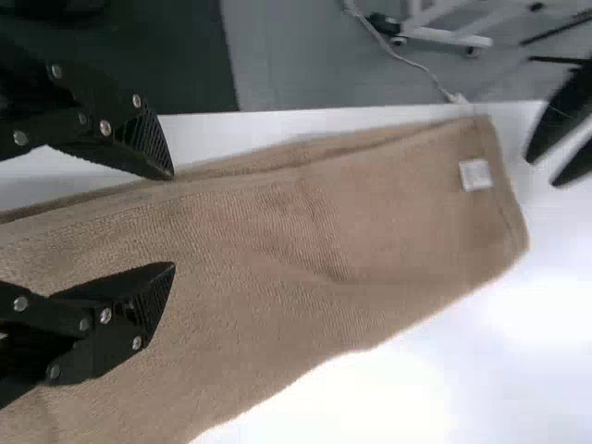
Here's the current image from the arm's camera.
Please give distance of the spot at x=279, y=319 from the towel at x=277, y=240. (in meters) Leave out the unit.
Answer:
0.058
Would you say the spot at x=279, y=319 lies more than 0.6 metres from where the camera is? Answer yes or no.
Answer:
no
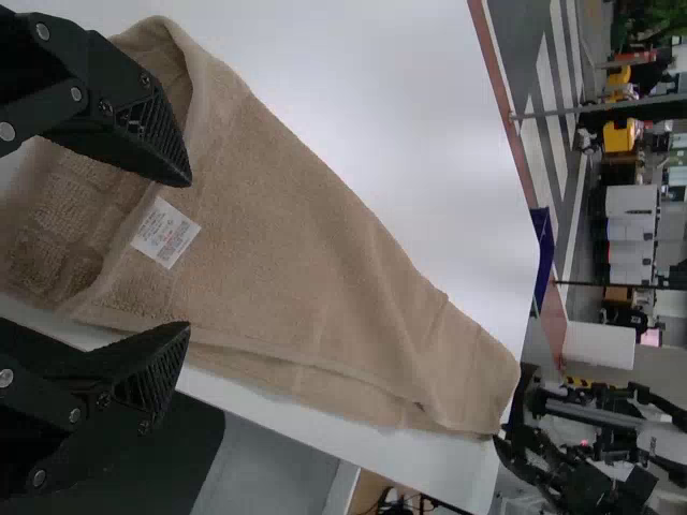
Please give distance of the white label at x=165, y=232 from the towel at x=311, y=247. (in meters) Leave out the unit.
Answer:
0.126
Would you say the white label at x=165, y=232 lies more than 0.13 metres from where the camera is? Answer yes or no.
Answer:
yes
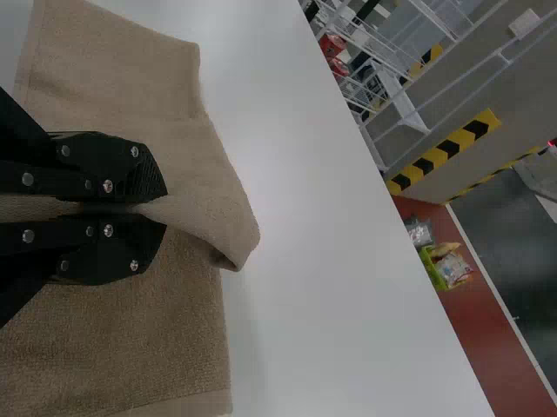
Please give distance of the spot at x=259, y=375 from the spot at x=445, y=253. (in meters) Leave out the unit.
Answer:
1.899
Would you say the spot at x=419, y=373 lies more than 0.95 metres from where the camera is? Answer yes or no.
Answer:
no
